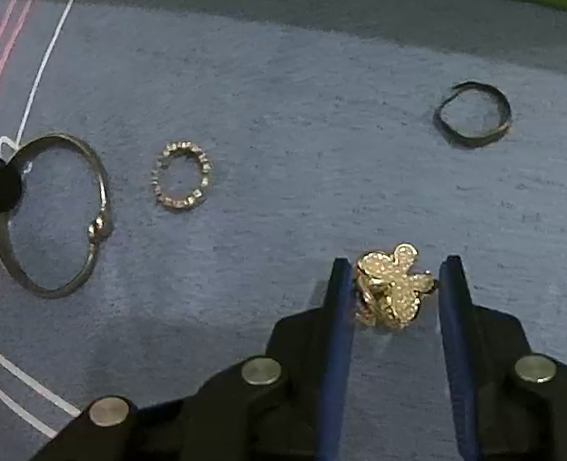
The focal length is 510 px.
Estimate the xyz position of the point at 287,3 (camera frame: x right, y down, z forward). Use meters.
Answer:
(-0.001, -0.077, 0.162)

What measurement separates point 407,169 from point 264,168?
0.145 feet

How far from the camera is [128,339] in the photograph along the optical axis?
0.168m

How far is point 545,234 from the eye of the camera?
130mm

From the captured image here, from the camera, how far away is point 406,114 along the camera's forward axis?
14.6 cm

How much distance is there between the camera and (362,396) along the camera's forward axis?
0.142m

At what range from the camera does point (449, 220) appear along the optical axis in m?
0.139

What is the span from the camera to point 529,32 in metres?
0.136

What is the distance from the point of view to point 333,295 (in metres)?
0.108

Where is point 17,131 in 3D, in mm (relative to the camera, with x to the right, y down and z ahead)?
(-116, -36, 195)

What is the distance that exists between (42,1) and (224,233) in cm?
14.7

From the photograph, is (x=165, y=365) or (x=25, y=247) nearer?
(x=165, y=365)

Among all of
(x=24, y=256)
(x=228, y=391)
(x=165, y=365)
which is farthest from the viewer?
(x=24, y=256)

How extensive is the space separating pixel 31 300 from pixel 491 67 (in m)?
0.186

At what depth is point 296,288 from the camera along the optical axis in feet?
0.496

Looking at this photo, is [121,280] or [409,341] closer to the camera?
[409,341]

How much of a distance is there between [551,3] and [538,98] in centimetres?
3.3
